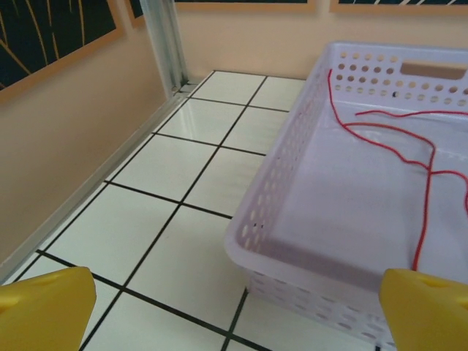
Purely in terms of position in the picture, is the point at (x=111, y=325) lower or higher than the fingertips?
The point at (x=111, y=325) is lower in the picture.

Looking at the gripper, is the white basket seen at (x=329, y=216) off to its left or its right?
From what I can see, right.

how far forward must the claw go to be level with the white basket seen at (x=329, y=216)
16 cm more.

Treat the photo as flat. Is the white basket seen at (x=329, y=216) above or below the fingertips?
The white basket seen at (x=329, y=216) appears above the fingertips in the photo.

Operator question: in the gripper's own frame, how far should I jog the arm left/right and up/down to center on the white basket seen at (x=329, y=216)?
The gripper should go 9 cm right and 8 cm down.

